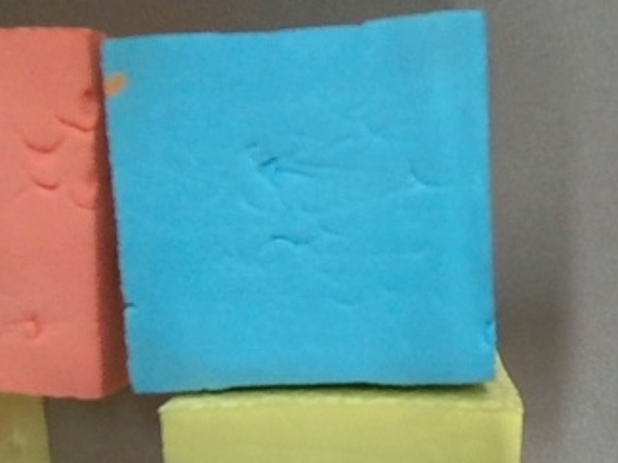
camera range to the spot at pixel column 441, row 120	10.9 cm
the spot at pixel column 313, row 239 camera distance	11.4 cm
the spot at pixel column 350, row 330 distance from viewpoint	11.2 cm
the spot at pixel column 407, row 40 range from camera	11.0 cm
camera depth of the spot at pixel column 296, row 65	11.3 cm
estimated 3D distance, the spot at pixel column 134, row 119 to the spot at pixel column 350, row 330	4.6 cm
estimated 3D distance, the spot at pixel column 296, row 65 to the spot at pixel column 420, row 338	4.5 cm
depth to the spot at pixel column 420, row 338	11.0 cm
